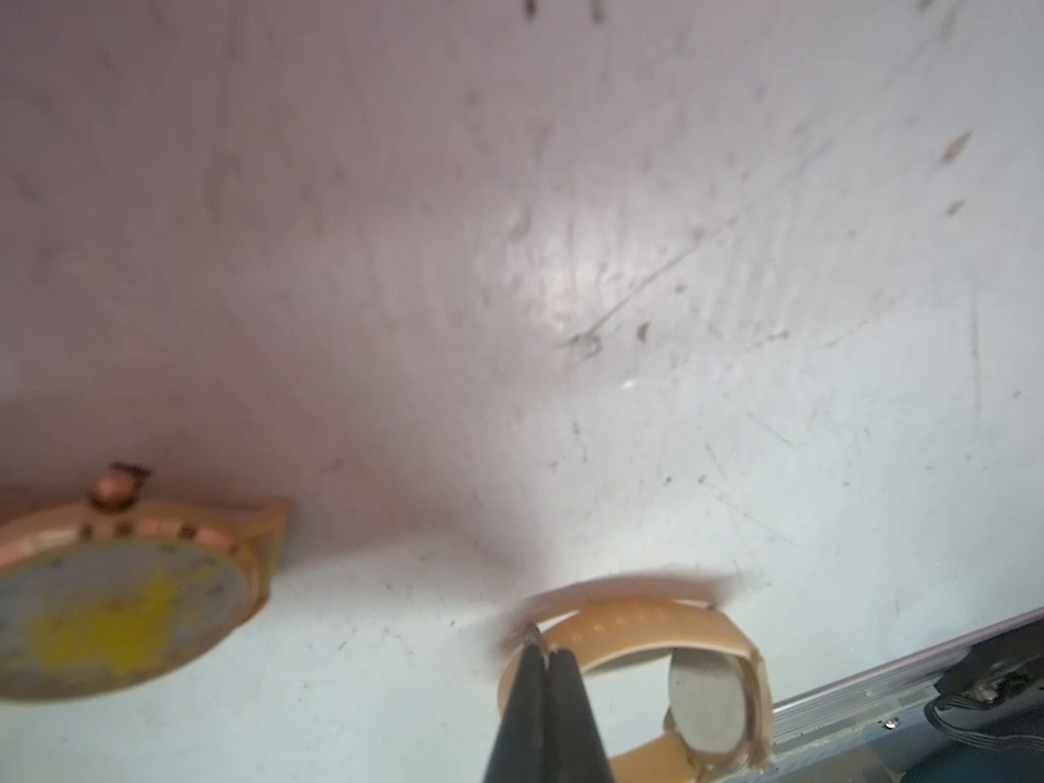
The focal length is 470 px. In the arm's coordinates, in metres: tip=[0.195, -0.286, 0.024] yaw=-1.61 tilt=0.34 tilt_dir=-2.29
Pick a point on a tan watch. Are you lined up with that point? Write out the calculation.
Tan watch: at (102, 589)
Where the gripper would land: (523, 605)
Error right in the image: about -0.052 m
Error up in the image: about 0.050 m
Image right, in the arm's axes = (cos(yaw), sin(yaw)) = (cos(-1.61), sin(-1.61)) = (-0.039, -0.999)
Image up, in the arm's axes = (-sin(yaw), cos(yaw)) = (0.999, -0.039)
Move = error right * image right + error up * image up = -0.052 * (-0.039, -0.999) + 0.050 * (0.999, -0.039) = (0.052, 0.050) m
Target = tip + move = (0.195, -0.286) + (0.052, 0.050) = (0.247, -0.236) m
Length of the move = sqrt(0.052^2 + 0.050^2) = 0.072 m
Lined up (within 0.02 m)? 0.072 >= 0.02, so no
